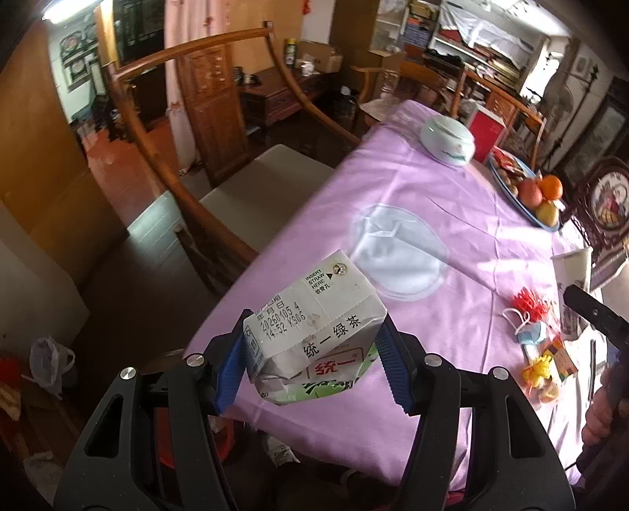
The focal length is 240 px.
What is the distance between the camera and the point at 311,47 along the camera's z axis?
1606 millimetres

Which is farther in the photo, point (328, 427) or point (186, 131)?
point (186, 131)

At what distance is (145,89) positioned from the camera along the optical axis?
5.836 ft

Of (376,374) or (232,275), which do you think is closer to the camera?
(376,374)

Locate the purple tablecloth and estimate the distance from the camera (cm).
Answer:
(452,220), 38.0 cm

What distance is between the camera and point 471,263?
33.5 cm

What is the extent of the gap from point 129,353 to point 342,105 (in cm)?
240.6

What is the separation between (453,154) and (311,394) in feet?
1.76

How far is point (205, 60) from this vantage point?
444mm

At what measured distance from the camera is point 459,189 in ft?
1.43

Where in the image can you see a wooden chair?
(236, 189)

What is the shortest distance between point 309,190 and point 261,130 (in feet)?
3.93

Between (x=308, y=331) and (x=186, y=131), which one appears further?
(x=186, y=131)

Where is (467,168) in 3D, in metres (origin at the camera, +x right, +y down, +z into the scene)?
(0.381, -0.208, 0.493)

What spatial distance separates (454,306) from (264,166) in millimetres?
709

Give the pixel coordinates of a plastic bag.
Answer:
(49,362)

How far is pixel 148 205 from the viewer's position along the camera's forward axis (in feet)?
4.83

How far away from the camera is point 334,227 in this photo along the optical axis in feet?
1.08

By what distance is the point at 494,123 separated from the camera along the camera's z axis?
42.9cm

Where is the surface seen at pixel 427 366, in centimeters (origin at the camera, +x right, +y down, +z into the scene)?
(3.9, 4.0, 7.0)
